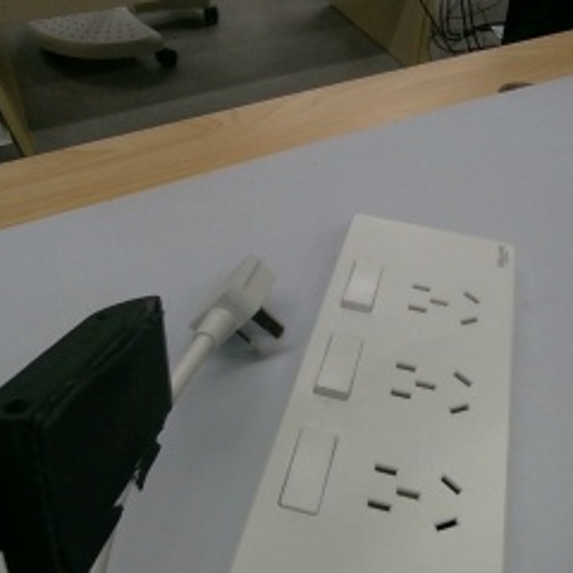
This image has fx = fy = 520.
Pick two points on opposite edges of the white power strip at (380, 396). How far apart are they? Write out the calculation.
Actual span ≈ 8.5 cm
Opposite edges: (292, 393), (506, 401)
Apparent span = √((506 − 292)² + (401 − 393)²) = 214 px
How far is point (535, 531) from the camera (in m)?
0.20
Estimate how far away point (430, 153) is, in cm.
34.9
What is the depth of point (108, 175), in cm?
35.5
